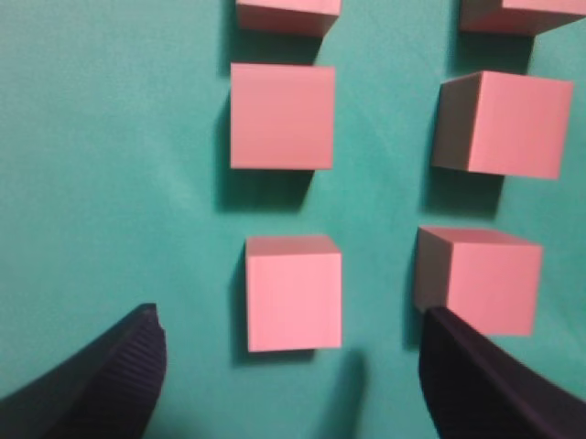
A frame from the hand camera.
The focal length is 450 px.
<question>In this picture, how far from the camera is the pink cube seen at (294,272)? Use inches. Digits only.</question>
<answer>5.5</answer>
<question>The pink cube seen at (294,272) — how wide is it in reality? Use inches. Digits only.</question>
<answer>1.2</answer>
